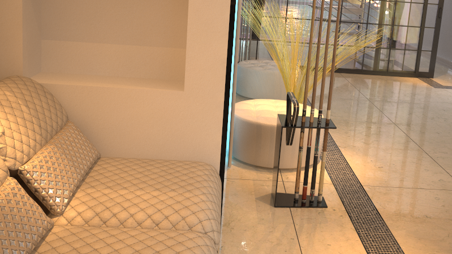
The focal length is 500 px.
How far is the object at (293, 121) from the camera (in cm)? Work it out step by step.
Edge pixels: (293, 93), (291, 145)
Physical size ≈ 30.8 cm
Size in the image = √((293 - 291)² + (145 - 93)²) = 52 px
Depth = focal length × physical size / size in the image = 500 × 30.8 / 52 = 296.2 cm
